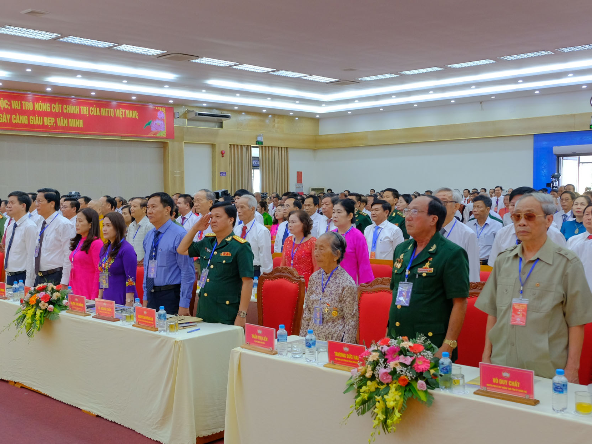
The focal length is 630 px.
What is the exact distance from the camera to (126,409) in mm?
3821

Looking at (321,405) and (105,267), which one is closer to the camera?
(321,405)

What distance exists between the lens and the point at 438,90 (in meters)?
15.8

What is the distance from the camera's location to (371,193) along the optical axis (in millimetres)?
17207

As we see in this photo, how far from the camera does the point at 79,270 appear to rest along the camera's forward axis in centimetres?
501

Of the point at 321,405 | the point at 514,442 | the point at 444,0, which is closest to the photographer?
the point at 514,442

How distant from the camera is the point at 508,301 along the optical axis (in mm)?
2792

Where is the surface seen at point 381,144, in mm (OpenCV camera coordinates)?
(2546, -2331, 19070)

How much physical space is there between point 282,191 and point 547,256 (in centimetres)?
1698

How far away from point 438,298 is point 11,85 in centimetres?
1204

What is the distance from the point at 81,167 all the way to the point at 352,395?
13505 mm

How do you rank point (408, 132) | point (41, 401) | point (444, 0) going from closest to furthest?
point (41, 401) → point (444, 0) → point (408, 132)

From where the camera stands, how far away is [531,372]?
2.32 meters

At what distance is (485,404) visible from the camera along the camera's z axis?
7.63 ft

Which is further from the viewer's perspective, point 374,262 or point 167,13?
point 167,13

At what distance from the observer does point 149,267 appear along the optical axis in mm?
4627

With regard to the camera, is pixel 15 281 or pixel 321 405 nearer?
pixel 321 405

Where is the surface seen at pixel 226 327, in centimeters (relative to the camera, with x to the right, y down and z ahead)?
(-43, 65, 380)

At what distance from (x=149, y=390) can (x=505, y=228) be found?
3.97 meters

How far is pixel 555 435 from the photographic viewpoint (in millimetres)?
2169

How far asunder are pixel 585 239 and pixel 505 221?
6.86m

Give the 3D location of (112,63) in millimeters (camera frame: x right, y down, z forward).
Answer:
(-3515, -3023, 11829)

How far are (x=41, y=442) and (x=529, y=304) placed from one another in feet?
9.34
